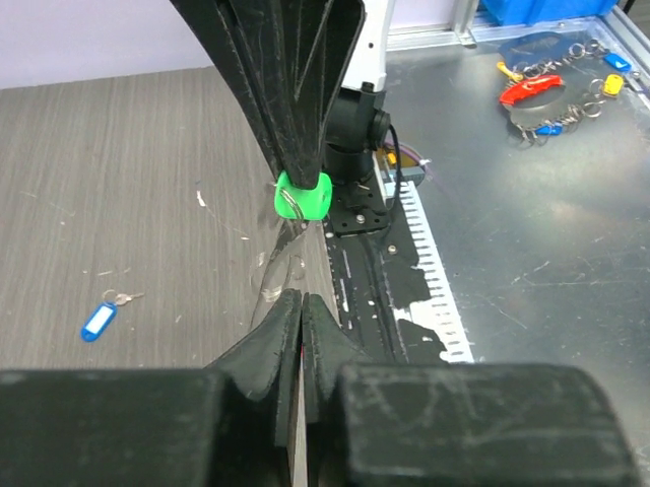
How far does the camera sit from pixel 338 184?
0.568 meters

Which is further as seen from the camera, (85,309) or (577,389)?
(85,309)

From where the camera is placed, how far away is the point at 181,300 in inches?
19.33

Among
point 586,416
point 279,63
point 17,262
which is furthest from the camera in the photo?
point 17,262

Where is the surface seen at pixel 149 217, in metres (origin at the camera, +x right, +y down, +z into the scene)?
(-0.226, -0.033, 0.555)

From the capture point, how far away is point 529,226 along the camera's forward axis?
544 mm

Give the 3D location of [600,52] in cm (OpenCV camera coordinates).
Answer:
(44.7, -31.1, 72.8)

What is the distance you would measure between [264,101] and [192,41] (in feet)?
2.132

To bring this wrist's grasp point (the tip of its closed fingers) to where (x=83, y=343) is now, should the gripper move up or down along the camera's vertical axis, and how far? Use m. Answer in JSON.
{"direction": "down", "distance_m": 0.090}

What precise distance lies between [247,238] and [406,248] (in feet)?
0.633

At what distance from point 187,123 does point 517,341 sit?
1.738 ft

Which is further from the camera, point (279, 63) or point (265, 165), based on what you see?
point (265, 165)

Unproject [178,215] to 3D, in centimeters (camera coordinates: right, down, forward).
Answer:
(-18.9, -3.6, 55.6)

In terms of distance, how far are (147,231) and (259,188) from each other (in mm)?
153

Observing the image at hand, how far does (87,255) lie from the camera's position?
52.4 centimetres

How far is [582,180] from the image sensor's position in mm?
586

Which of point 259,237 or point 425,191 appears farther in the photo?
point 425,191

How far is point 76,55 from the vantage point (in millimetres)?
696

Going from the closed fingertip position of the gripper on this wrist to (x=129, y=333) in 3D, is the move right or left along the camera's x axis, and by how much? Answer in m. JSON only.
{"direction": "left", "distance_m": 0.206}

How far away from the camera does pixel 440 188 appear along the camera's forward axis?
57.9 centimetres

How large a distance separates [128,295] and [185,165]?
0.664 feet

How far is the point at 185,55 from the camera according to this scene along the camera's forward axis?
717 mm

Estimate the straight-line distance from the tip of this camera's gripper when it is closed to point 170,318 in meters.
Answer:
0.375

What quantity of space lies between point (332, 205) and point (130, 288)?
26.2cm

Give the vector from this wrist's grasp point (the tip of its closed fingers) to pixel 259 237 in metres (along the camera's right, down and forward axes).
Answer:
(-0.072, -0.026, 0.389)

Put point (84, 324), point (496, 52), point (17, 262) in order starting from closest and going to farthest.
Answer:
point (84, 324), point (17, 262), point (496, 52)

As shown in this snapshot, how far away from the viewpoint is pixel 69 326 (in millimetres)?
474
